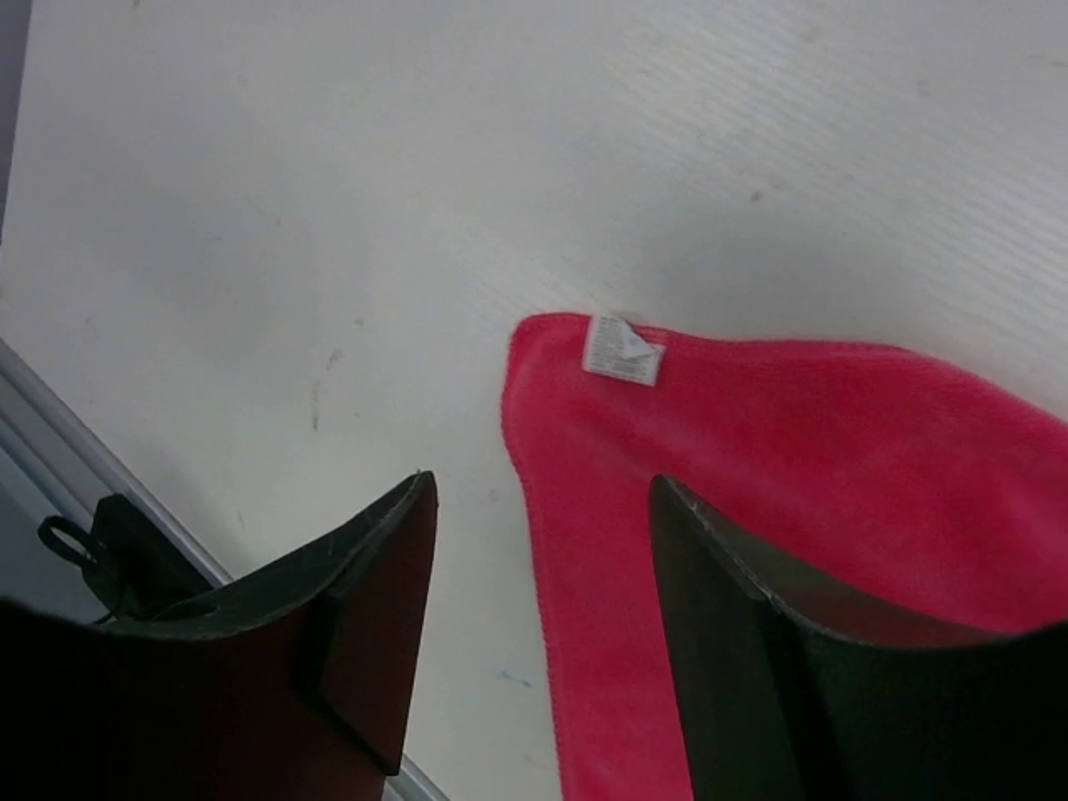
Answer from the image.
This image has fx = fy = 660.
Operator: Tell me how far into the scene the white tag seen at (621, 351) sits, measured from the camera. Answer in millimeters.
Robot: 218
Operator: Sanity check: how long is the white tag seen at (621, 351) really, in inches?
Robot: 1.0
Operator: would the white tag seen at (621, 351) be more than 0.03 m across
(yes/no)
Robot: No
